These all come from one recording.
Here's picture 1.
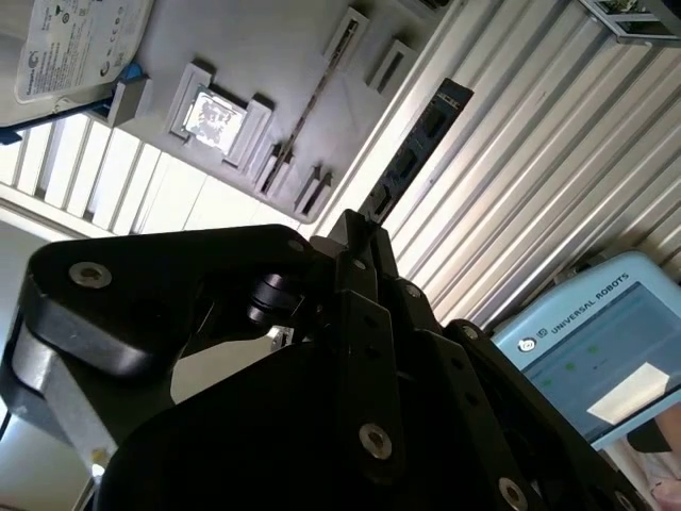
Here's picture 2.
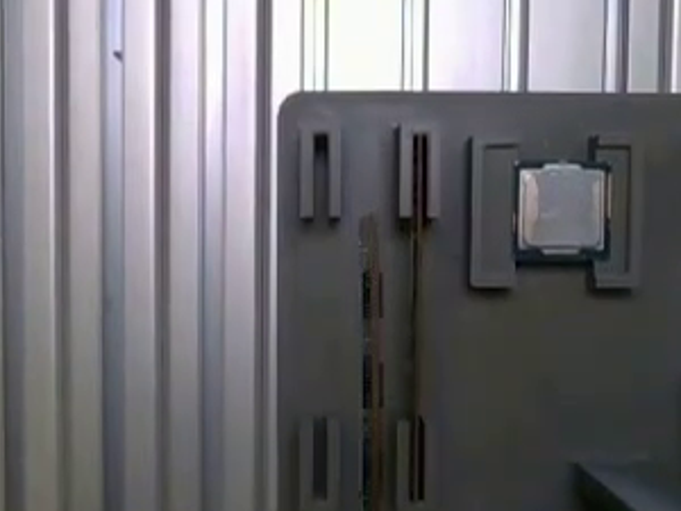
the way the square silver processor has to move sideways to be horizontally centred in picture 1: right.
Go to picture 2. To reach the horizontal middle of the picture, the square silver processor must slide left.
